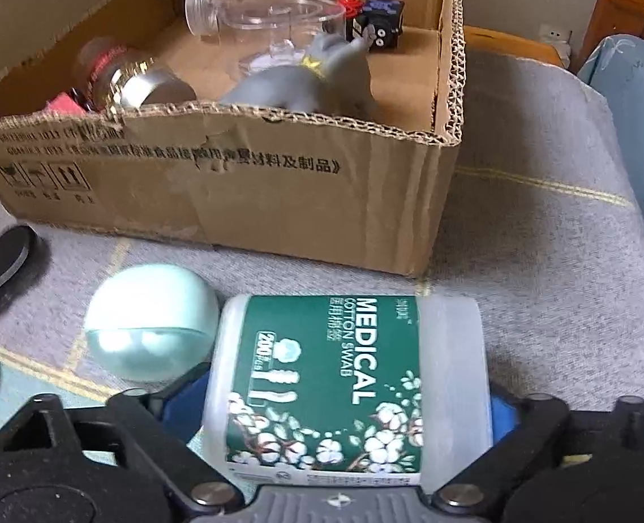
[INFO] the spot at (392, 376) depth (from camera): 115 mm
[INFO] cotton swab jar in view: yes
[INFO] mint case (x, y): (153, 328)
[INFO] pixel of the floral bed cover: not visible
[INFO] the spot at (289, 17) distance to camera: 231 mm
